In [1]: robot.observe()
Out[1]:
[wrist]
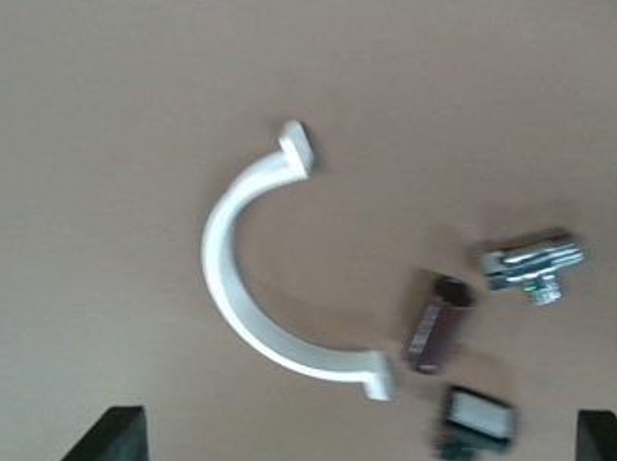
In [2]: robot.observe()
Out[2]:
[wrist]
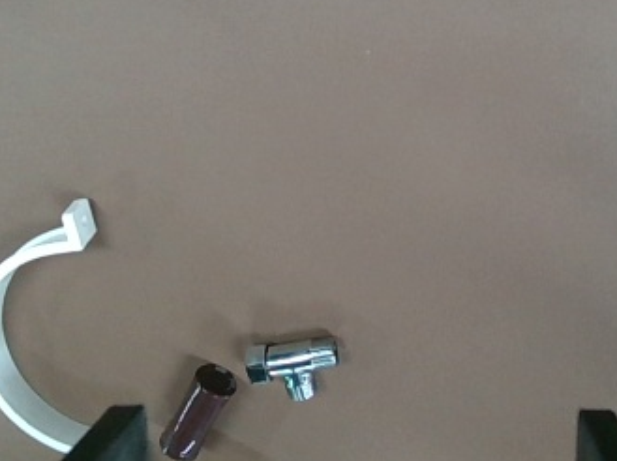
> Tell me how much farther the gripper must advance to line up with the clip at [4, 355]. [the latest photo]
Approx. 12.4 inches.
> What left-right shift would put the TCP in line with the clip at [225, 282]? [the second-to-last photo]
4.3 inches to the left.
